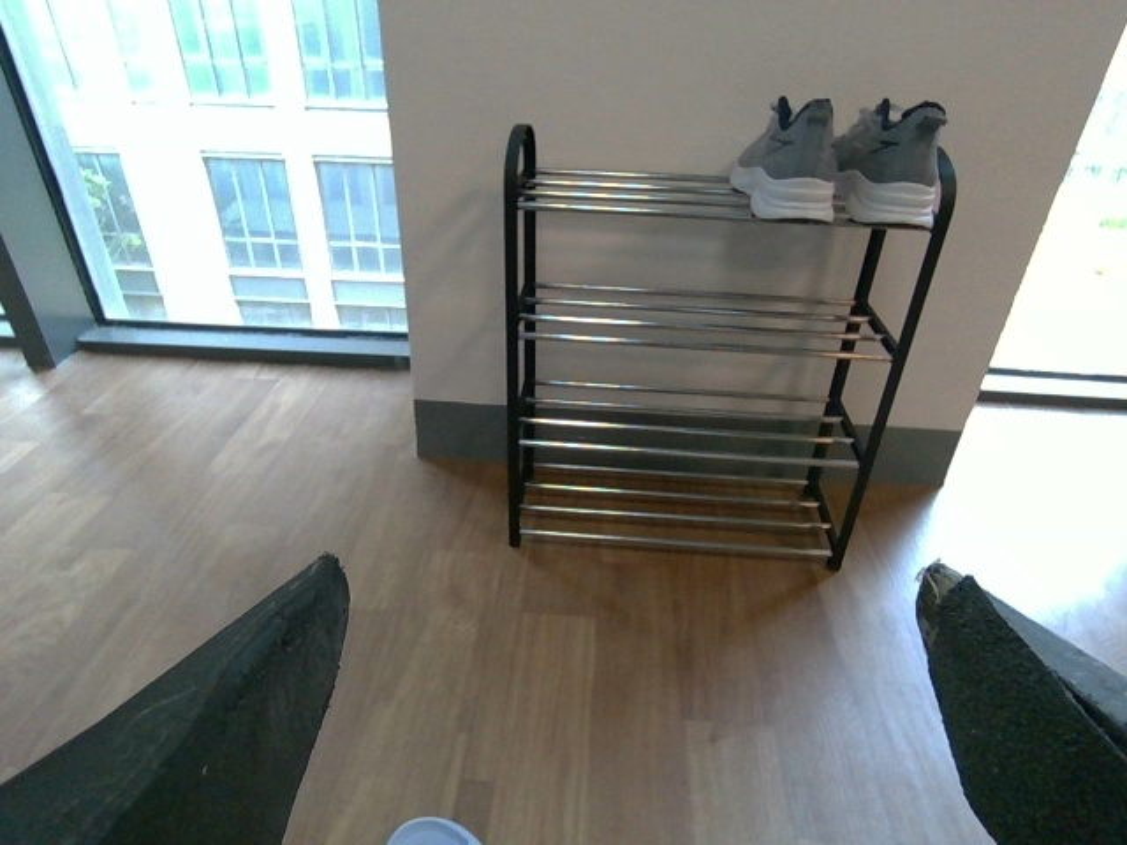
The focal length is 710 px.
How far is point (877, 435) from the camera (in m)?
0.914
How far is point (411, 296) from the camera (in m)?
1.062
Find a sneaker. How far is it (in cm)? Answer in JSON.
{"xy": [784, 168], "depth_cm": 72.9}
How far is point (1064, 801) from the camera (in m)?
0.073
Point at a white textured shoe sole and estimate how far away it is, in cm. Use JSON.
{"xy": [800, 198], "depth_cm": 72.5}
